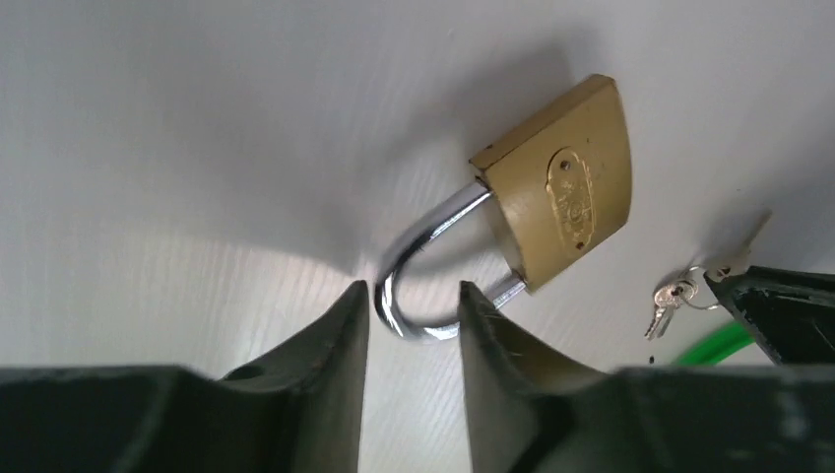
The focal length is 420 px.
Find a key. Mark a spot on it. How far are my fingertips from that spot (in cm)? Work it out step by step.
Where the fingertips would meet: at (415, 289), depth ≈ 14.9 cm
Key: at (676, 291), depth ≈ 22.3 cm
Forward = object depth - fingertip depth = 22.3 - 14.9 = 7.4 cm
Right of the fingertips ≈ 13.8 cm
Down from the fingertips ≈ 1.0 cm
Distance = sqrt(forward^2 + right^2 + down^2) = sqrt(7.4^2 + 13.8^2 + 1.0^2) = 15.7 cm
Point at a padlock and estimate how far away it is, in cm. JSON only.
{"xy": [551, 184], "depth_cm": 14.0}
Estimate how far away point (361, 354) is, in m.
0.120
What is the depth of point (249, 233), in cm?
13.6
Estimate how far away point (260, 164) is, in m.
0.126
